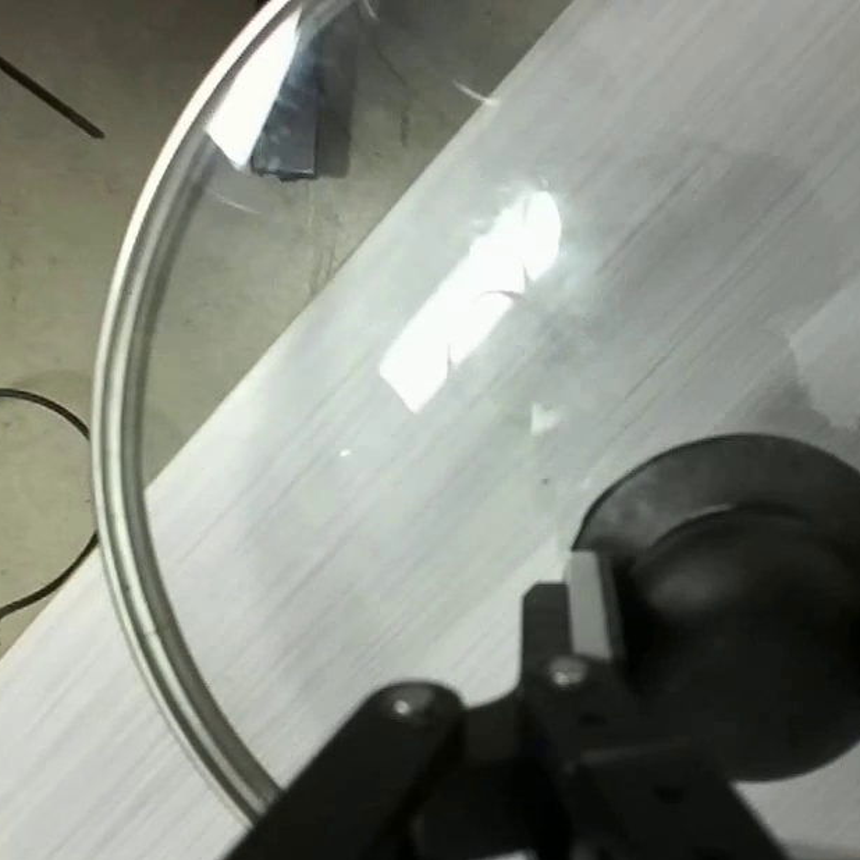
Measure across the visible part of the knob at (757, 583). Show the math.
Physical span ≈ 5.4 cm
Endpoints: (709, 439), (819, 768)
Span in pixels = sqrt((819 - 709)^2 + (768 - 439)^2) = 347 px
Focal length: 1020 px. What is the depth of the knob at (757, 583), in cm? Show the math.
Depth = focal length * physical span / span in pixels = 1020 * 5.4 / 347 = 15.9 cm
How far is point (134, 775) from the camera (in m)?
0.287
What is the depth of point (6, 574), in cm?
127.3
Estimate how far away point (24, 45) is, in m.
1.122
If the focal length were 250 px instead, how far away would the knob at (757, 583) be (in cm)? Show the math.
Depth = focal length * physical span / span in pixels = 250 * 5.4 / 347 = 3.9 cm
